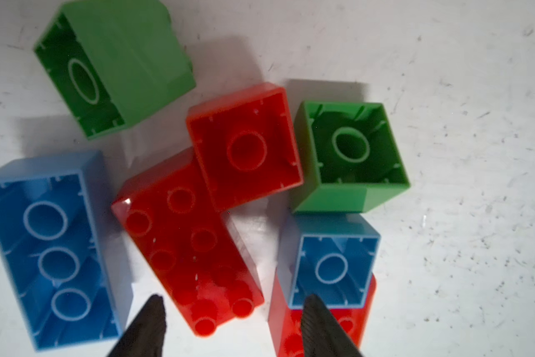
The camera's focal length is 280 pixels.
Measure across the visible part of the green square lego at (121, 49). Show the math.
True size ≈ 4.2 cm
Edges: (57, 89), (170, 20)
Apparent size = √((170 - 57)² + (89 - 20)²) = 132 px
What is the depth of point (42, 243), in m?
0.101
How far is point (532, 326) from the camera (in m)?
0.162
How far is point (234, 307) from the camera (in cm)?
11.1
